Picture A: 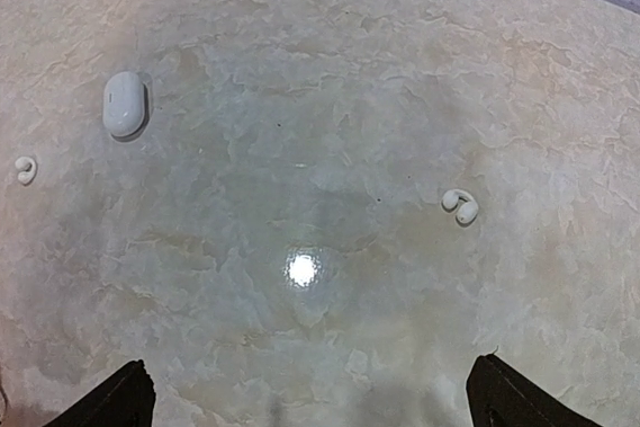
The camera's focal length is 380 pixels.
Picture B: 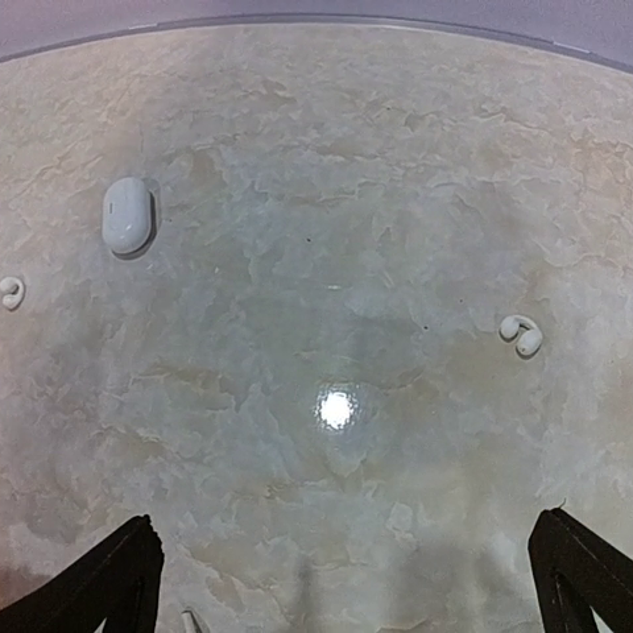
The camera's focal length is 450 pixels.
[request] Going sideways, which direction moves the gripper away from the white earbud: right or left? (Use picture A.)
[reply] Left
